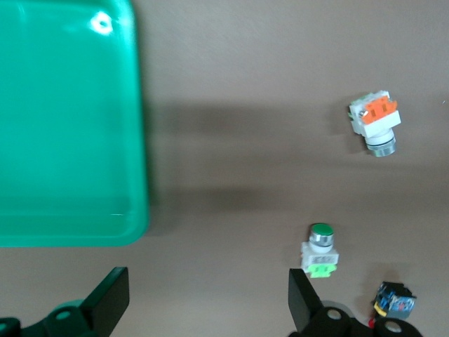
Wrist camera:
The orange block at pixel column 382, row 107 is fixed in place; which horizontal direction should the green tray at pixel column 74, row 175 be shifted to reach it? Right.
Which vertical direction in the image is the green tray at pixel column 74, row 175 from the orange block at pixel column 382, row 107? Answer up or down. Down.
